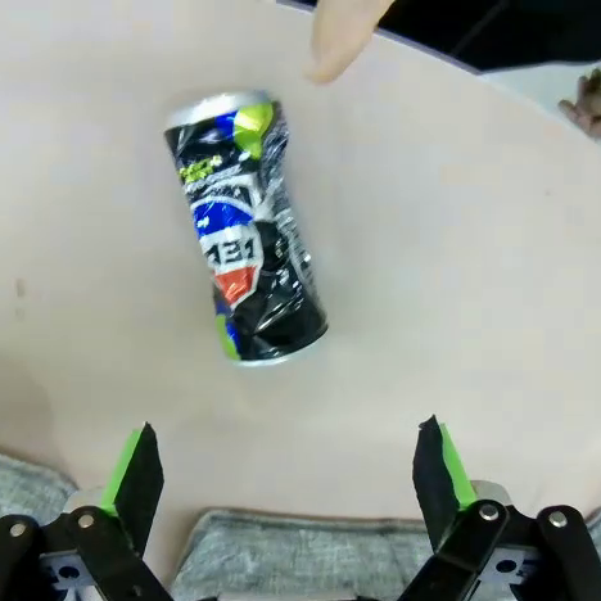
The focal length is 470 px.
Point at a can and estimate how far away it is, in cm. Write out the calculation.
Pixel: (245, 247)
Edges: (215, 96), (290, 355)
Apparent size = sqrt((290 - 215)^2 + (355 - 96)^2) = 270 px
Actual size: about 11.0 cm
Depth = focal length * actual size / apparent size = 470 * 11.0 / 270 = 19.1 cm
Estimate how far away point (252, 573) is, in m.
0.234
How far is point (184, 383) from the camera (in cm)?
25.0
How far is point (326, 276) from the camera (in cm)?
24.0
